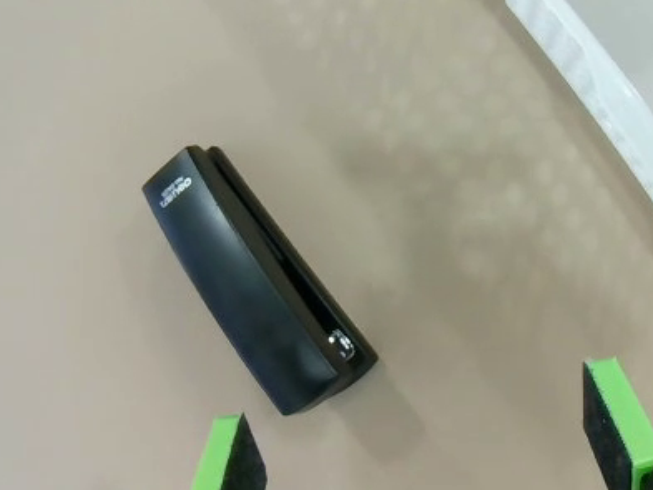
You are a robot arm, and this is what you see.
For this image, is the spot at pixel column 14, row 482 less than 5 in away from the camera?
No
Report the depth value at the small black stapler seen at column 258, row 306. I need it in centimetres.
The depth is 21.9 cm.
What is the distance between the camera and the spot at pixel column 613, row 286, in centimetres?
23.9 cm.
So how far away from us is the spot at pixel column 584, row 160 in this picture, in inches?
Roughly 9.4 in from the viewpoint.
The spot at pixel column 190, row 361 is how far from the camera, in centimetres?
I'd estimate 27.8 cm.
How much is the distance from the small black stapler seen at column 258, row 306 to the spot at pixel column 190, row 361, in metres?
~0.078 m
